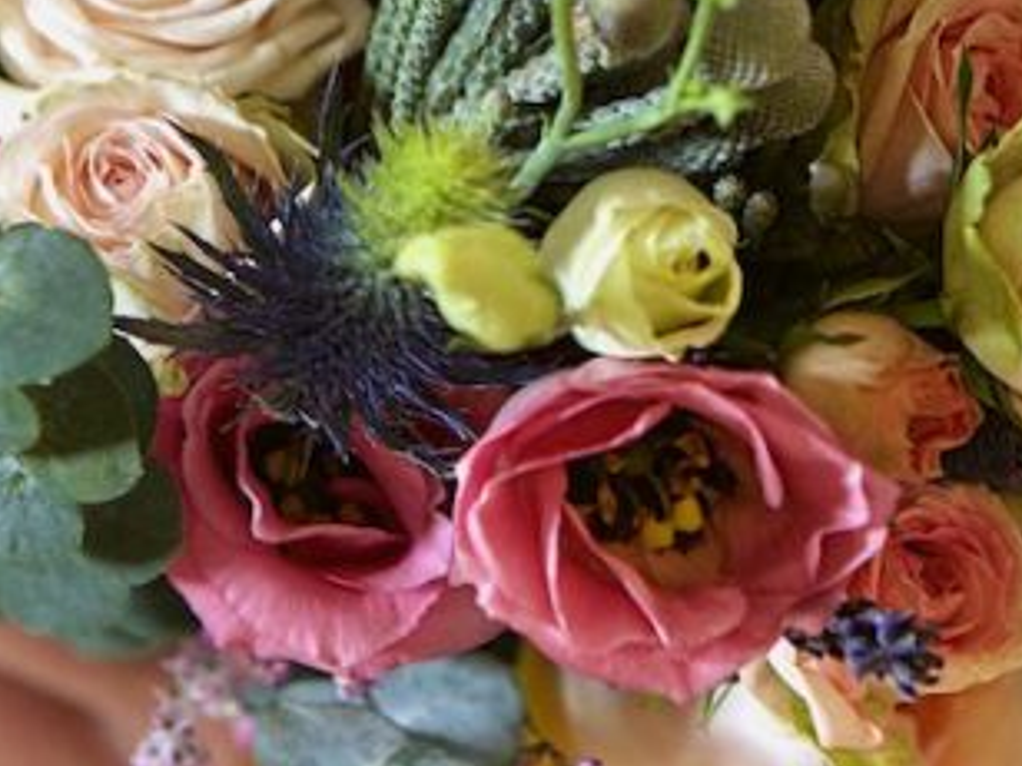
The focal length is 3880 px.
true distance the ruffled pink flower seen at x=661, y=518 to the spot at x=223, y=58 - 81 millimetres
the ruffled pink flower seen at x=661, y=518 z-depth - 461 millimetres
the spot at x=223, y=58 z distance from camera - 486 millimetres
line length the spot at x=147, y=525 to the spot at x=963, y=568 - 101 millimetres
